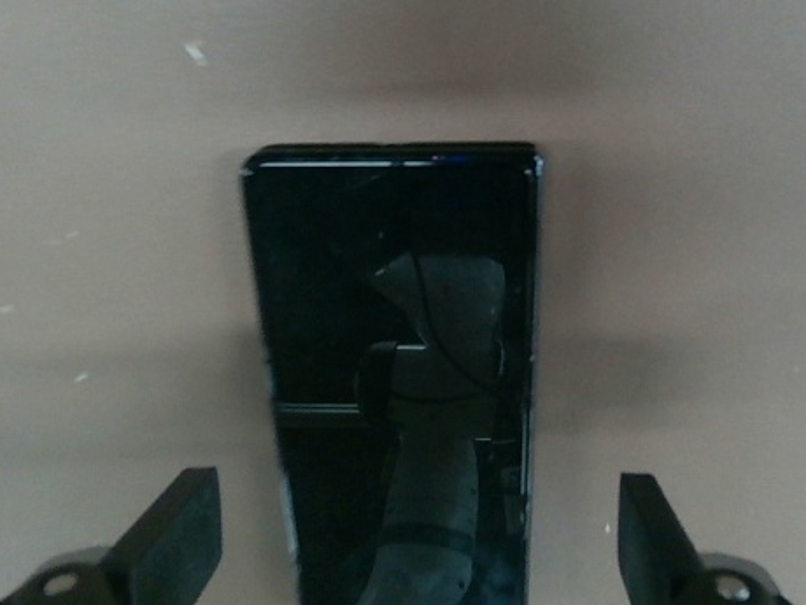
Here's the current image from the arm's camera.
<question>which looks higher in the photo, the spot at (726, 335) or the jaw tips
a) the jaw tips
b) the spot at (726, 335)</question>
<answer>b) the spot at (726, 335)</answer>
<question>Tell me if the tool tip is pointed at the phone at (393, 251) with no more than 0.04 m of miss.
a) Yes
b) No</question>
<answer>b) No</answer>
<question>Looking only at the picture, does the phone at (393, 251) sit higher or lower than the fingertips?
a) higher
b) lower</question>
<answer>a) higher</answer>
